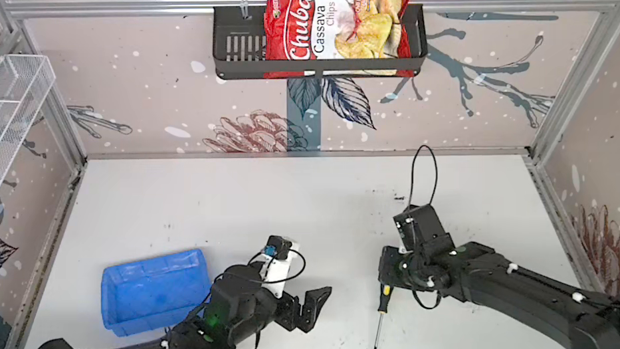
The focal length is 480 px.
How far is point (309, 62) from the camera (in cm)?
91.0
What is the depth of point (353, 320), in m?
0.922
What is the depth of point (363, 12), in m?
0.870
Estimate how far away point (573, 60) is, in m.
1.066
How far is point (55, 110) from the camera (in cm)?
114.5
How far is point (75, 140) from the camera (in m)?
1.225
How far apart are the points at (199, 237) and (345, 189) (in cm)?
36.9
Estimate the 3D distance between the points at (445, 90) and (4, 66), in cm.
94.0
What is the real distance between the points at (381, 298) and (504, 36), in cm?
62.1
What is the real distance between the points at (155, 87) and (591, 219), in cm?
102.7
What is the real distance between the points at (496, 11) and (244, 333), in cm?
81.9
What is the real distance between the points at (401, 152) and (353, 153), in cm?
12.3
